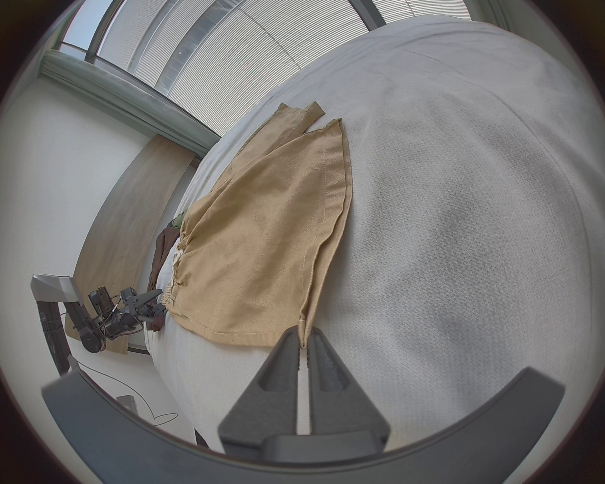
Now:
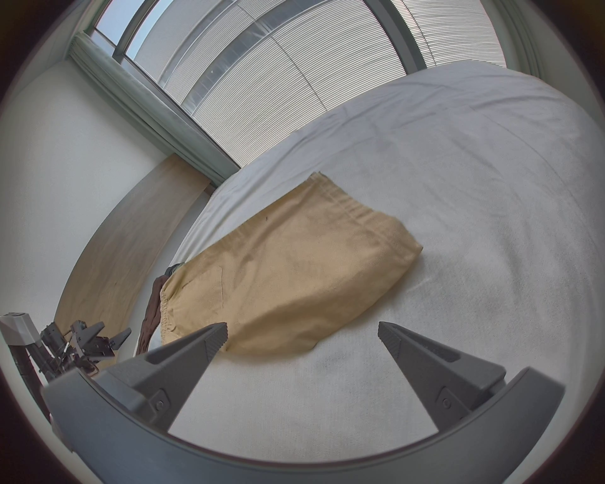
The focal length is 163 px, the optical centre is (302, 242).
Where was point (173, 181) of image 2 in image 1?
[161, 159]
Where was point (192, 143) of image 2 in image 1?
[173, 121]
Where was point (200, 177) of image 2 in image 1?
[185, 152]
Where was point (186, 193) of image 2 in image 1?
[174, 168]
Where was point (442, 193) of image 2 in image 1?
[344, 96]
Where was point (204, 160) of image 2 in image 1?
[186, 135]
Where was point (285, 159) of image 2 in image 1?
[257, 115]
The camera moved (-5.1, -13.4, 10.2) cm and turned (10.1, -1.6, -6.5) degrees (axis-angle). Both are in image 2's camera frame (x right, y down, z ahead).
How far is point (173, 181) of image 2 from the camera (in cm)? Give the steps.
Same point in image 1: (161, 159)
Lens distortion: too large to triangulate
Depth ≈ 93.2 cm
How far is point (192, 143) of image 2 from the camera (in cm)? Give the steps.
Same point in image 1: (173, 121)
Lens distortion: too large to triangulate
Depth ≈ 89.7 cm
